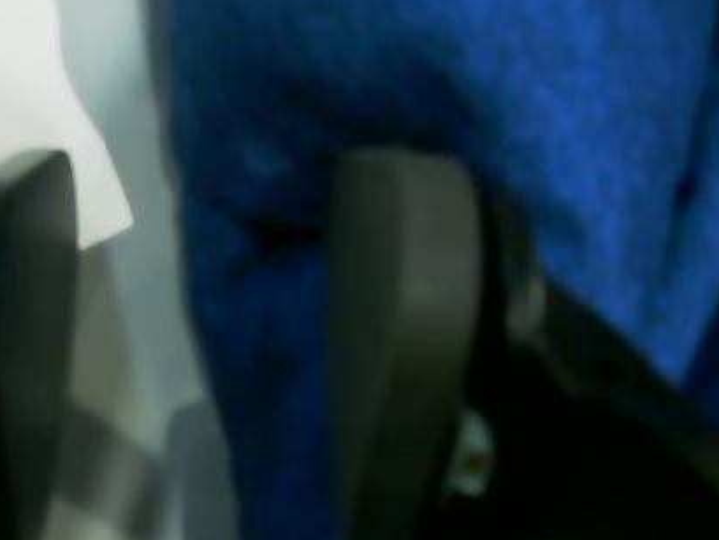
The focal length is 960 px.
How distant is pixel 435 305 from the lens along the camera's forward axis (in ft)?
0.281

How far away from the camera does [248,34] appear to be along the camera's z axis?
0.114m

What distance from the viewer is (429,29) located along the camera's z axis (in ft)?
0.372

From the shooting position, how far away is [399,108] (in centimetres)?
11.7

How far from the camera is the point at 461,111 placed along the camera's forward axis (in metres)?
0.118

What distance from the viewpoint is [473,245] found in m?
0.088

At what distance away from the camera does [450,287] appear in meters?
0.086

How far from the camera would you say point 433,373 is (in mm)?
86

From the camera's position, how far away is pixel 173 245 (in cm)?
13.8
